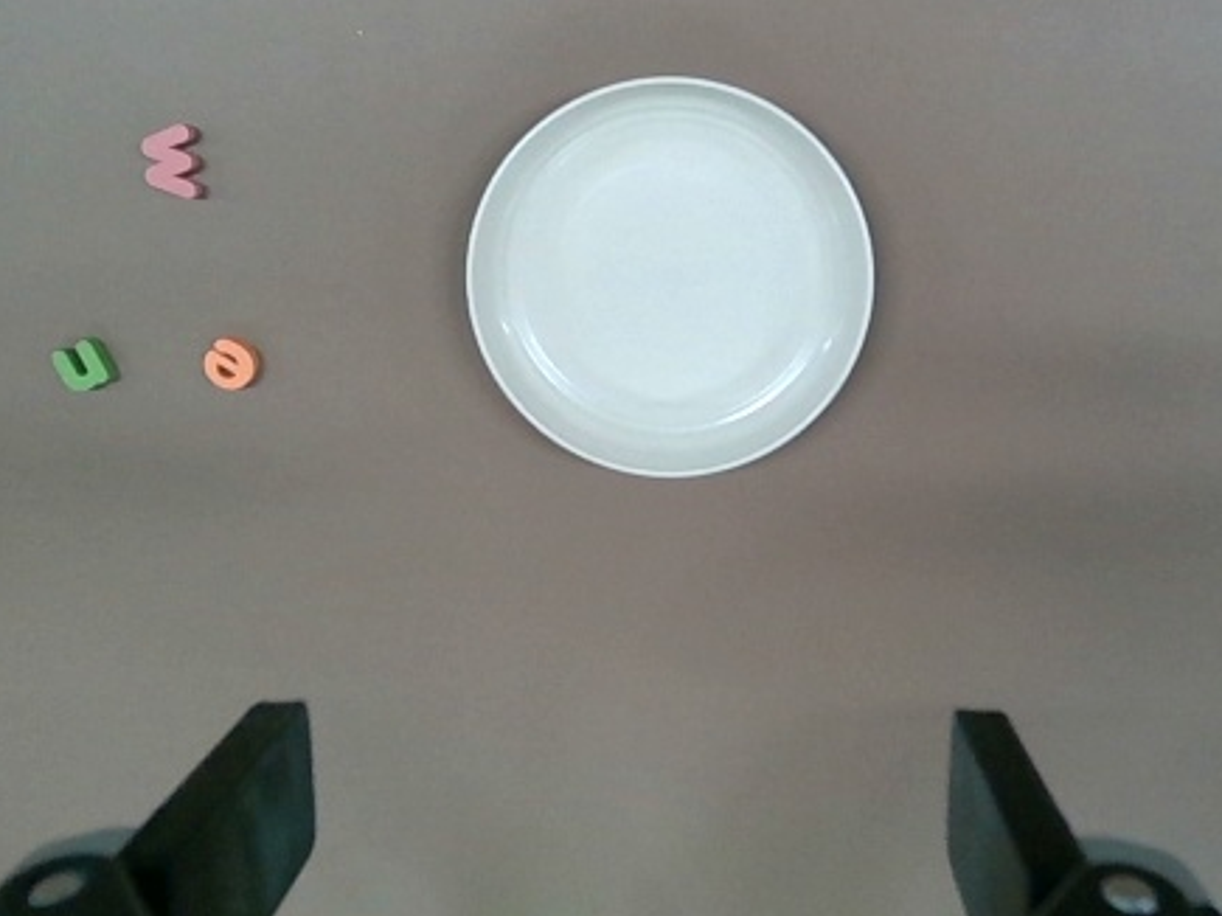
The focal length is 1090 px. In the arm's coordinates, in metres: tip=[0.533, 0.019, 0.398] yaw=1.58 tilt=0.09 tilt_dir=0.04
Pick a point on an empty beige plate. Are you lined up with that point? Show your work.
Empty beige plate: pixel (669, 276)
Spot straight below the gripper: (680, 293)
Offset right in the image ≈ -0.005 m
Offset up in the image ≈ 0.009 m
Image right, in the arm's axes = (cos(yaw), sin(yaw)) = (cos(1.58), sin(1.58)) = (-0.009, 1.000)
Image up, in the arm's axes = (-sin(yaw), cos(yaw)) = (-1.000, -0.009)
Move = offset right × image right + offset up × image up = -0.005 × (-0.009, 1.000) + 0.009 × (-1.000, -0.009) = (-0.009, -0.005) m
Goal = tip + move = (0.533, 0.019) + (-0.009, -0.005) = (0.524, 0.014) m
Distance to move = √((-0.009)² + (-0.005)²) = 0.010 m
Lined up (within 0.02 m)? 0.010 < 0.02, so yes
